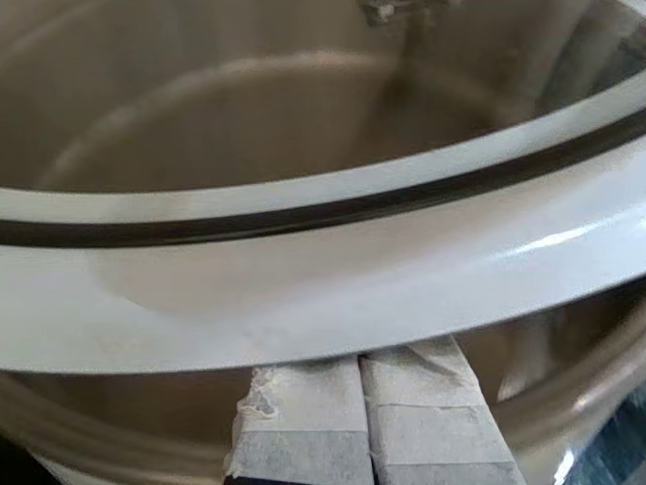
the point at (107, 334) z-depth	3.6 in.
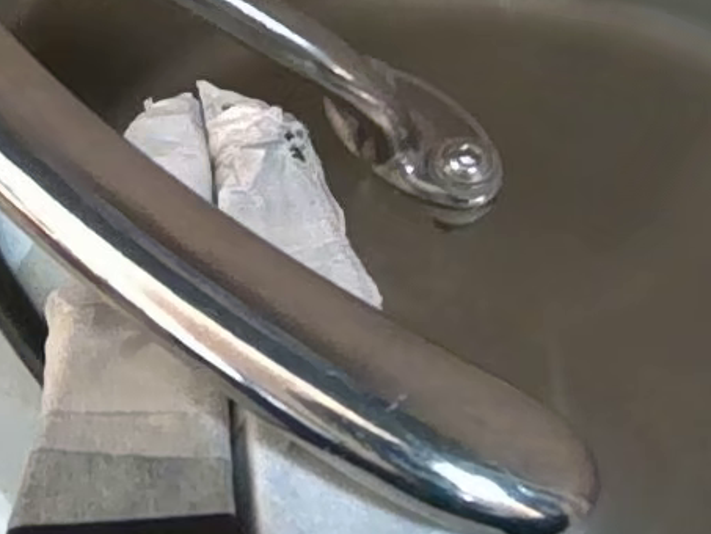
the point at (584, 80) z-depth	13.2 in.
